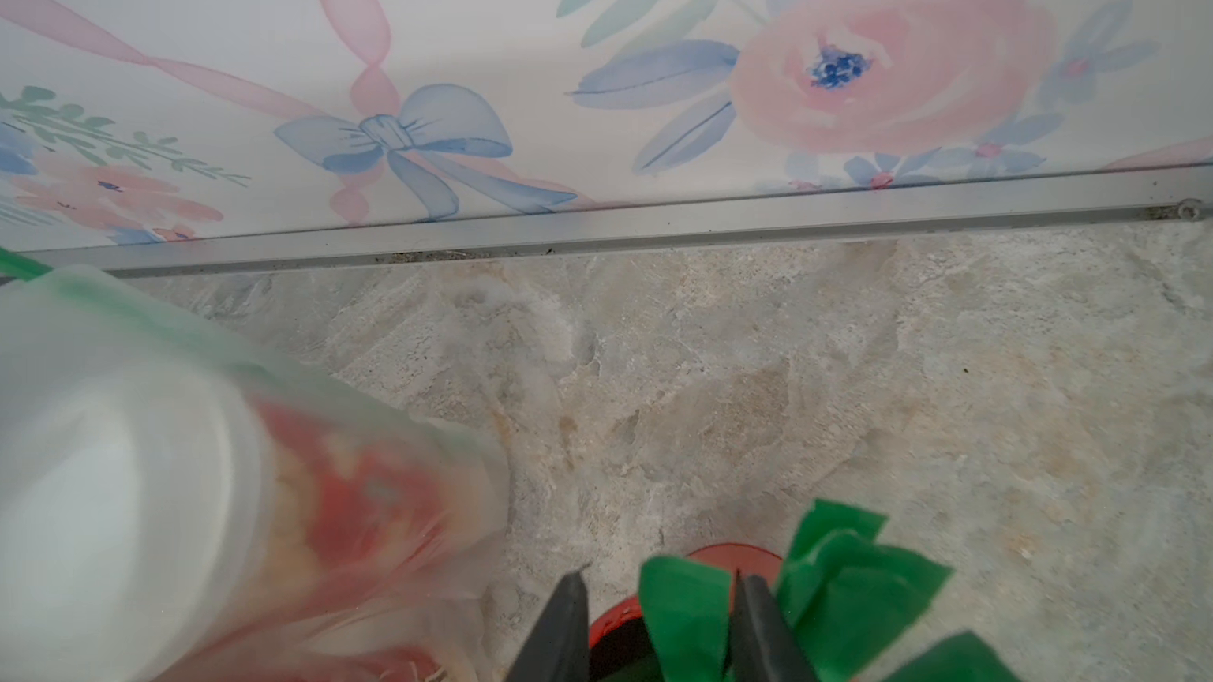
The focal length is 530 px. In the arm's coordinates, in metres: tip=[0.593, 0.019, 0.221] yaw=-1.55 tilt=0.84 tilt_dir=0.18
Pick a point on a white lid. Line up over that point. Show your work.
White lid: pixel (101, 563)
Spot straight below the gripper: (741, 548)
Error right in the picture ≈ -0.158 m
Error up in the picture ≈ 0.002 m
Picture right, in the arm's axes = (cos(yaw), sin(yaw)) = (cos(-1.55), sin(-1.55)) = (0.021, -1.000)
Picture up, in the arm's axes = (-sin(yaw), cos(yaw)) = (1.000, 0.021)
Move = error right * picture right + error up * picture up = -0.158 * (0.021, -1.000) + 0.002 * (1.000, 0.021) = (-0.001, 0.158) m
New position = tip + move = (0.593, 0.019) + (-0.001, 0.158) = (0.592, 0.177) m
Distance to move = sqrt((-0.001)^2 + 0.158^2) = 0.158 m
Lined up already (within 0.02 m)? 0.158 >= 0.02, so no
